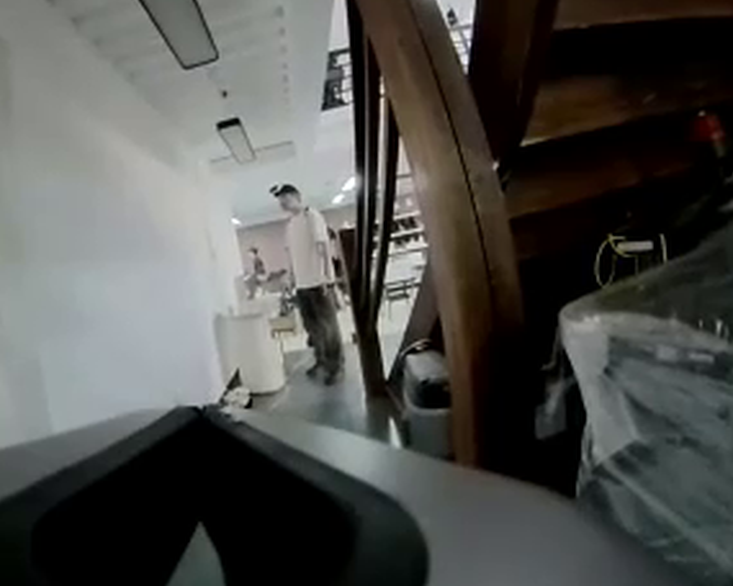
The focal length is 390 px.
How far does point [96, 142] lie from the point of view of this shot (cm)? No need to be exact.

147 cm

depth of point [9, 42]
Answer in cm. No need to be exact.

79 cm

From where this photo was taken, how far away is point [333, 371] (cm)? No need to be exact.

379 cm

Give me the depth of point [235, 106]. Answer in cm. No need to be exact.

299 cm

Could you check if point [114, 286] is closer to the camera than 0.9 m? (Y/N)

N

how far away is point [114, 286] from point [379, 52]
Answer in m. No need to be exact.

1.47 m

